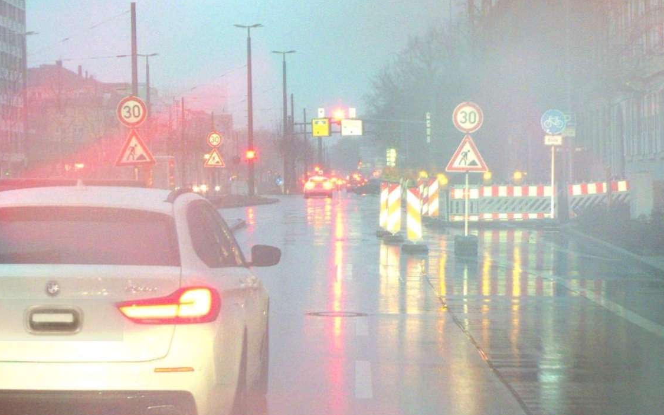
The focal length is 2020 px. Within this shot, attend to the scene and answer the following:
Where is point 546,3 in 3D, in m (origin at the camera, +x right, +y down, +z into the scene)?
(4.18, -3.94, 39.46)

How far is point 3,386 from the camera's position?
961 centimetres

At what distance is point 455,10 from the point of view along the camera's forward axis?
1560 inches

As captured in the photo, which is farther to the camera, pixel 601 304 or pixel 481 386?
pixel 601 304

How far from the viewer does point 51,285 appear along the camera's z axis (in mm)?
9648

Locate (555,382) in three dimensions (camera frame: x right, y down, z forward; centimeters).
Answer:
(542, 421, 4893)

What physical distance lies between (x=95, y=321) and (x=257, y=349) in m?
1.34

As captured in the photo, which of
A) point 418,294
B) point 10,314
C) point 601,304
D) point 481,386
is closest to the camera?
point 10,314

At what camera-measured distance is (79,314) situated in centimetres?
965

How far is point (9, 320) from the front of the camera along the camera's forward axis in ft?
31.6

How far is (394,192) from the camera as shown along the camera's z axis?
47364mm

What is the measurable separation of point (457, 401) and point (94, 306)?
30476mm

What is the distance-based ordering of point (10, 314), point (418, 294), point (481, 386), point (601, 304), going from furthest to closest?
point (601, 304) > point (418, 294) > point (481, 386) > point (10, 314)

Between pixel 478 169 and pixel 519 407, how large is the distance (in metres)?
10.7

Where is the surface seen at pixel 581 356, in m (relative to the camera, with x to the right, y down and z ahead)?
(6.04, 3.60, 48.97)

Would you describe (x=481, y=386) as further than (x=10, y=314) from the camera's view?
Yes

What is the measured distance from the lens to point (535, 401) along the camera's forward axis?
48984mm

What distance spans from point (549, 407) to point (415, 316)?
592 cm

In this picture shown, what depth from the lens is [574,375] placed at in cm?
4893

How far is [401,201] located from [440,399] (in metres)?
8.65

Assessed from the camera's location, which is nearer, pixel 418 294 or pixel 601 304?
pixel 418 294

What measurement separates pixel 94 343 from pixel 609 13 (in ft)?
131

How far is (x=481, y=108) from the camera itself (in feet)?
130
